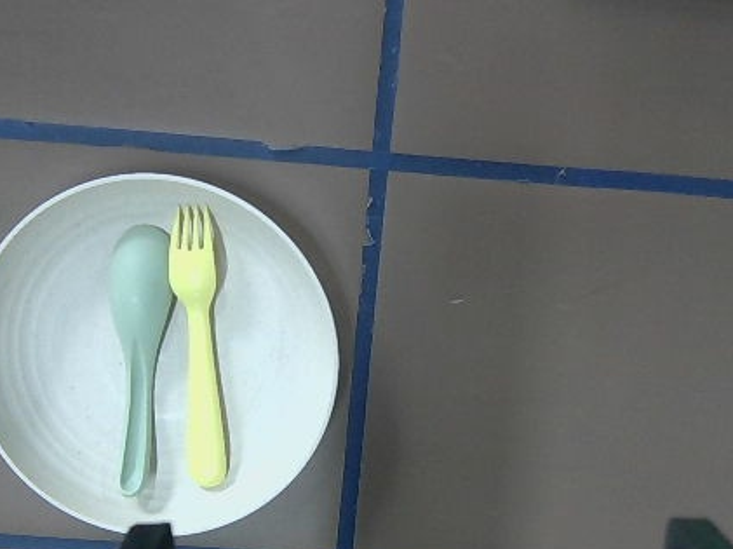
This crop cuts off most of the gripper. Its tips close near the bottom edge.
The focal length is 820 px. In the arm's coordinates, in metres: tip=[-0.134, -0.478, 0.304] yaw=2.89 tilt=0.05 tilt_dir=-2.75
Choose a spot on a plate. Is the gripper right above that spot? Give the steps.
Plate: pixel (49, 349)
Spot straight below the gripper: (369, 321)
Offset right in the picture ~ -0.177 m
Offset up in the picture ~ -0.010 m
Picture right, in the arm's axes = (cos(yaw), sin(yaw)) = (cos(2.89), sin(2.89)) = (-0.969, 0.249)
Picture up, in the arm's axes = (-sin(yaw), cos(yaw)) = (-0.249, -0.969)
Move = offset right * picture right + offset up * picture up = -0.177 * (-0.969, 0.249) + (-0.010) * (-0.249, -0.969) = (0.174, -0.034) m
Goal = tip + move = (-0.134, -0.478) + (0.174, -0.034) = (0.040, -0.512) m
Length of the move = sqrt(0.174**2 + (-0.034)**2) = 0.177 m
Lined up (within 0.02 m)? 0.177 >= 0.02, so no
